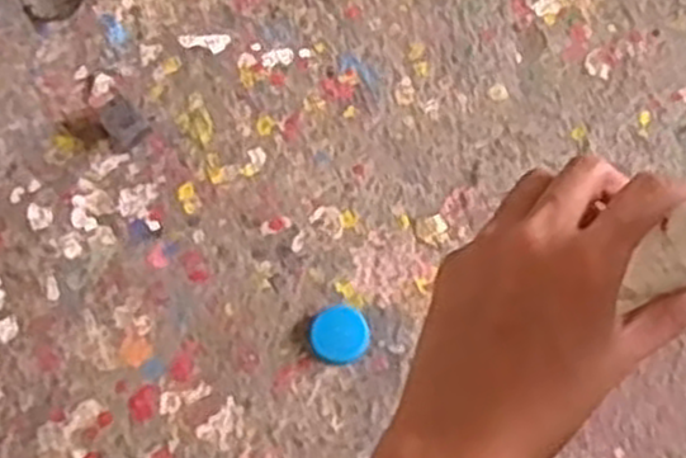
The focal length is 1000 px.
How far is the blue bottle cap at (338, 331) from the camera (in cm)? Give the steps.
Edges: (306, 335), (371, 335)
Physical size: about 3.5 cm
Apparent size = 371 - 306 = 65 px
Distance = focal length * physical size / apparent size = 1000 * 3.5 / 65 = 53.8 cm
